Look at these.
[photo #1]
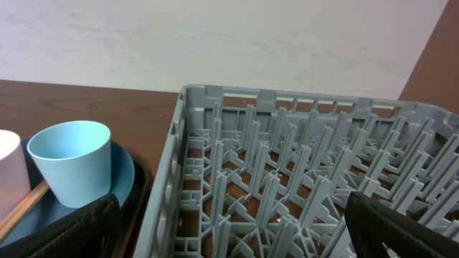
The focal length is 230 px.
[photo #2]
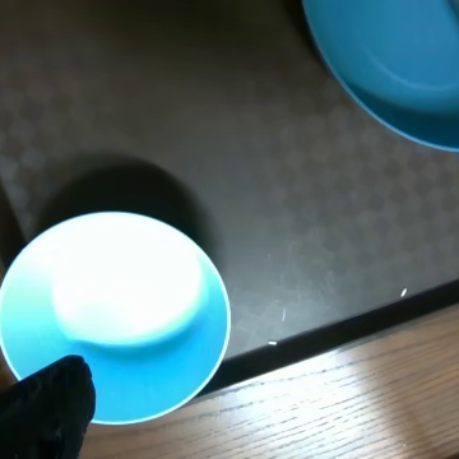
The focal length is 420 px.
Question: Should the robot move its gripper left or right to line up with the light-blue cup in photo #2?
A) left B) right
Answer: A

